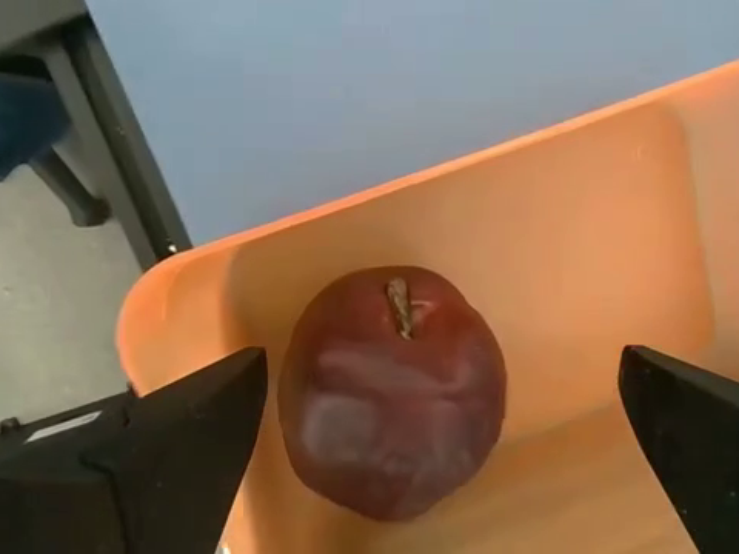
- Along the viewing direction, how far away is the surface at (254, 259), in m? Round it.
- 0.17 meters
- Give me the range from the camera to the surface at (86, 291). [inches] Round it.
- 35 inches
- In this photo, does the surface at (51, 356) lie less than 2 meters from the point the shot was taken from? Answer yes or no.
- yes
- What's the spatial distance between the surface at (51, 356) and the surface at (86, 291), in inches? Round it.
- 6 inches
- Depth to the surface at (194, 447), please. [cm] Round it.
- 8 centimeters
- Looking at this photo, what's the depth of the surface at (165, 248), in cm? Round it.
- 18 centimeters
